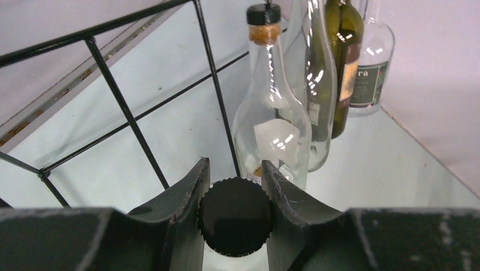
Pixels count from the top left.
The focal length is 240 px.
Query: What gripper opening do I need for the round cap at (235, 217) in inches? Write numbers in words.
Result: one inch
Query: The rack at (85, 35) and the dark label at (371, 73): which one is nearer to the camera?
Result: the rack
